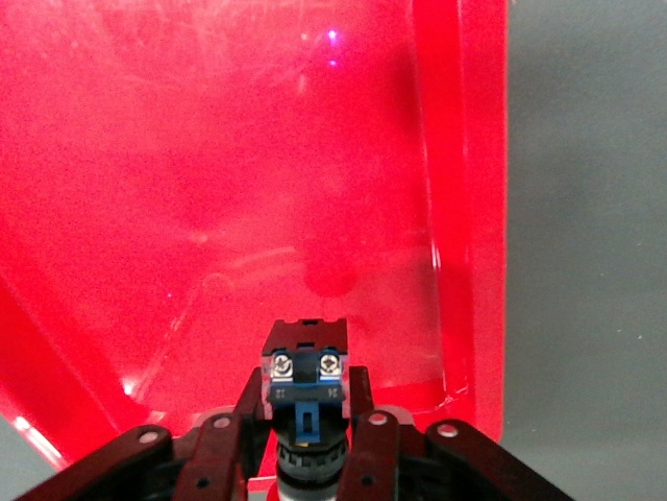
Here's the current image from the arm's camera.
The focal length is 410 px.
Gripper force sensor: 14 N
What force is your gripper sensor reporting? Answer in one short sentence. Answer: The gripper force sensor reads 14 N.
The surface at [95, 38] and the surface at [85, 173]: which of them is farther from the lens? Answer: the surface at [85, 173]
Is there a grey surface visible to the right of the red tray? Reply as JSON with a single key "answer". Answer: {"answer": "yes"}
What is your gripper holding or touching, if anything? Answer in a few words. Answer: A dark block with two screw terminals
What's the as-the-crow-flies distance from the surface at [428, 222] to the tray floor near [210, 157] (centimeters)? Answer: 10.0 centimetres
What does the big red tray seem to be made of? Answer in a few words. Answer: Shiny plastic
